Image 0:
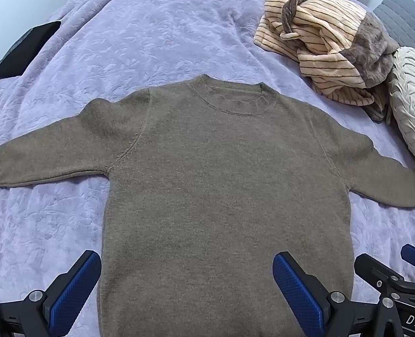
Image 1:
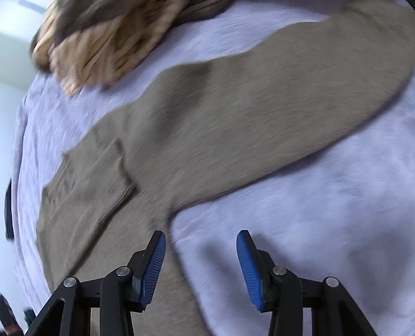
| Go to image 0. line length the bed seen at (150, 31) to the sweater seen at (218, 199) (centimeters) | 50.9 |
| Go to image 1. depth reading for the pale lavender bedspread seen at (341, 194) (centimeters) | 10.7 |
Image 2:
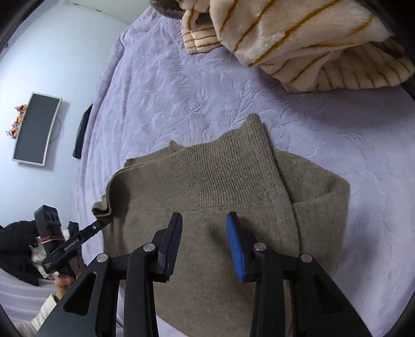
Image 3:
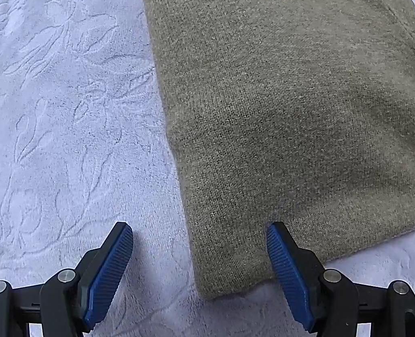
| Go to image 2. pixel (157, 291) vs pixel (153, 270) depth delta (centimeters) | 12.9 |
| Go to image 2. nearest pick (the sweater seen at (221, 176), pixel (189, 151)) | sweater seen at (221, 176) |
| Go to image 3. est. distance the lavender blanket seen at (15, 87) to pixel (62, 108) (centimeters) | 6.0 |
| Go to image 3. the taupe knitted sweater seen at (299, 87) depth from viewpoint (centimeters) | 10.9 |
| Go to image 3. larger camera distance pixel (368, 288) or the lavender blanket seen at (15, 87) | lavender blanket seen at (15, 87) |
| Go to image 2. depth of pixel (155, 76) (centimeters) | 29.2 |
